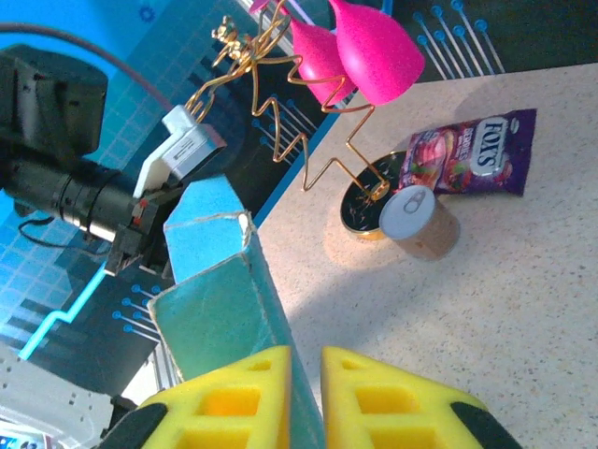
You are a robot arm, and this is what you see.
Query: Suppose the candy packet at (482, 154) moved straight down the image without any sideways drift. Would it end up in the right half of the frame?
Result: Yes.
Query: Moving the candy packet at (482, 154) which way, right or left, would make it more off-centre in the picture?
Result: Right.
